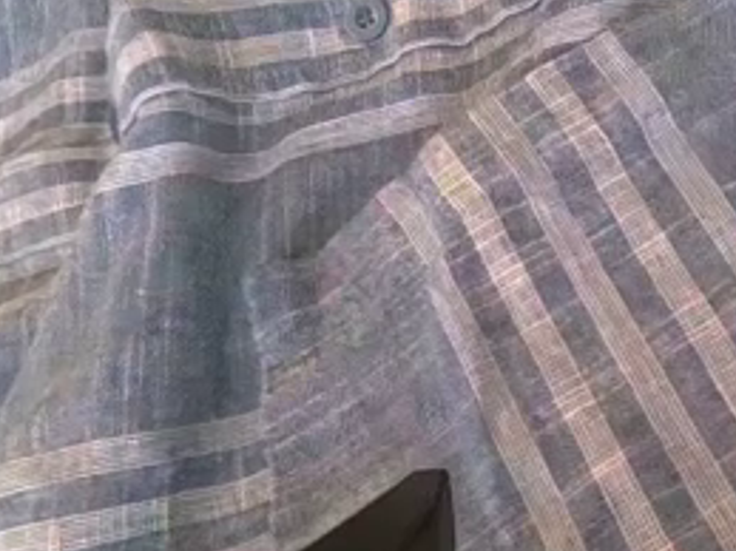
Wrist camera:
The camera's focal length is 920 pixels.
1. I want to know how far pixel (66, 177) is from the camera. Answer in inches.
roughly 11.7 inches
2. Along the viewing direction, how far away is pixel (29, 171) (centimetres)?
roughly 30.6 centimetres
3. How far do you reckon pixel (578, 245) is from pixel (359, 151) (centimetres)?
roughly 7.2 centimetres
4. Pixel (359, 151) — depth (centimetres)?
roughly 25.6 centimetres
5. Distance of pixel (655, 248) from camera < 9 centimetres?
no
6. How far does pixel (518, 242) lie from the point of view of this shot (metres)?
roughly 0.217 metres
